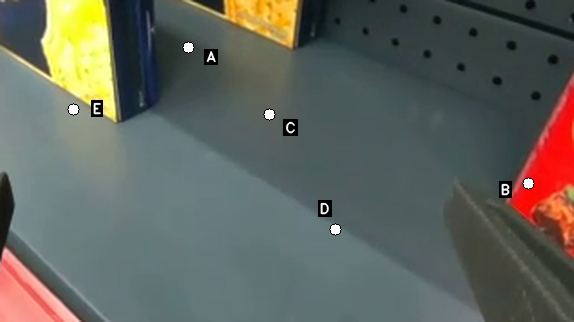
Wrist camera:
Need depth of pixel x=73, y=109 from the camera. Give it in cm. 36.4 centimetres.
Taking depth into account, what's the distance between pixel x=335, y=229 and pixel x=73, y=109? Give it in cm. 19.0 centimetres.
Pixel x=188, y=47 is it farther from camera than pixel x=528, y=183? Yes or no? Yes.
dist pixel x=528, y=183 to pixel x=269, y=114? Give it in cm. 15.6 centimetres.
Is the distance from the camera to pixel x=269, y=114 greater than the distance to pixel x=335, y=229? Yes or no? Yes.
